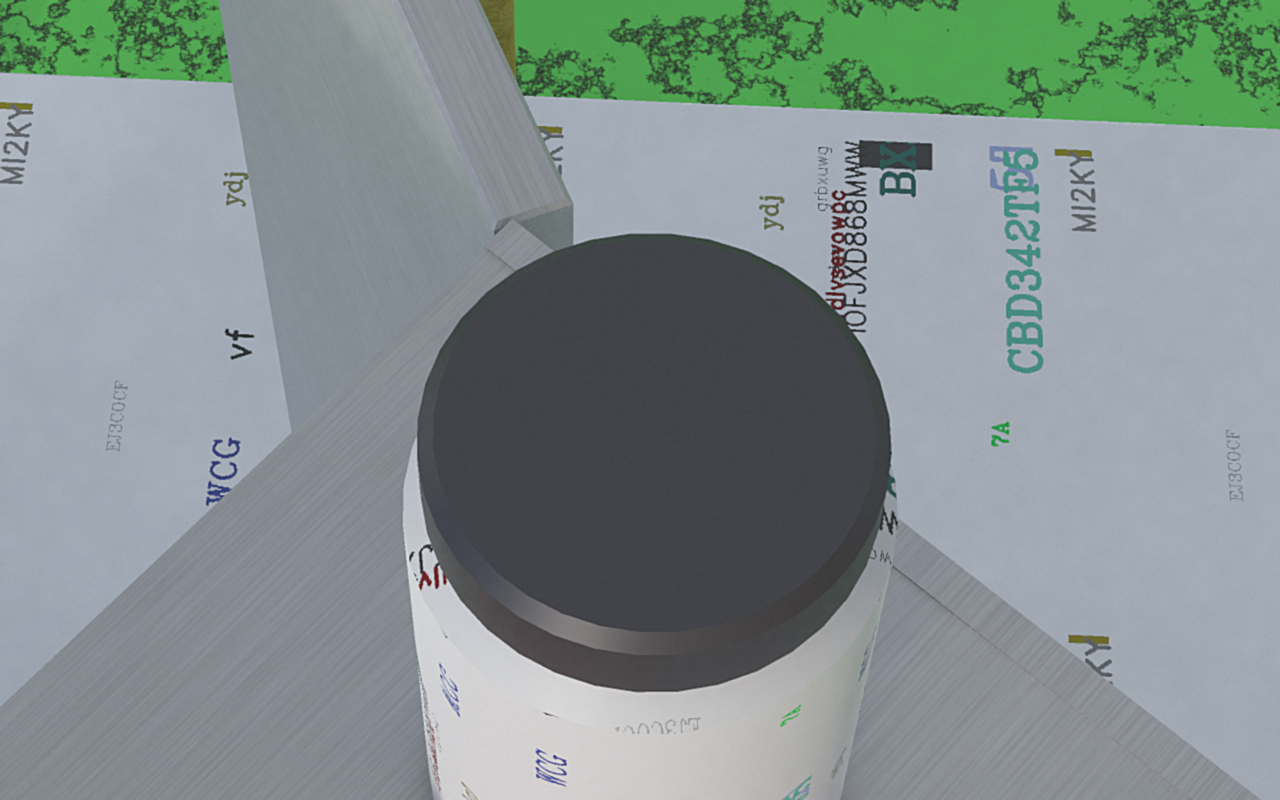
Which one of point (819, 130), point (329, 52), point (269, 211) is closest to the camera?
point (329, 52)

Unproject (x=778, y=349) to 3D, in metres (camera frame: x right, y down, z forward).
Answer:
(0.017, -0.006, 0.372)

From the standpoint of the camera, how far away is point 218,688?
468 millimetres

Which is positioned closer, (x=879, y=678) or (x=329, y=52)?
(x=879, y=678)

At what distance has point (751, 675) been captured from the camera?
0.370 meters

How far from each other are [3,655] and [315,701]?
0.687 m

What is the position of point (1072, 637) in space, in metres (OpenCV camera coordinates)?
(0.159, 0.087, 1.141)

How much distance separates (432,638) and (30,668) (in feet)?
2.526

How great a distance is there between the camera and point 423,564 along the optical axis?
378 mm

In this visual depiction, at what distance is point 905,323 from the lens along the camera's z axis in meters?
1.202

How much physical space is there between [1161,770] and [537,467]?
0.470ft

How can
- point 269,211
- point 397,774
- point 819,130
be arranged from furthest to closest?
point 819,130 → point 269,211 → point 397,774

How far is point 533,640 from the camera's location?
36.1 centimetres

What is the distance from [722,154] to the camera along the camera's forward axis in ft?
4.056

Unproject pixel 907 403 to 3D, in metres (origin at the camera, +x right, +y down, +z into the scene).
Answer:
(0.102, 0.001, 1.185)

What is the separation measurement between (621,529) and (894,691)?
0.397ft

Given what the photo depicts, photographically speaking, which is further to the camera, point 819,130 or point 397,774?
point 819,130

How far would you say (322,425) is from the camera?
48.9 cm

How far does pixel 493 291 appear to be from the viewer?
37.6 cm

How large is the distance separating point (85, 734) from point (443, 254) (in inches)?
5.38

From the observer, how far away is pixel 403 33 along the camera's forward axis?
528 mm

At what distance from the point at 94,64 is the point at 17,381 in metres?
0.923

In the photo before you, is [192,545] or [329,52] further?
[329,52]
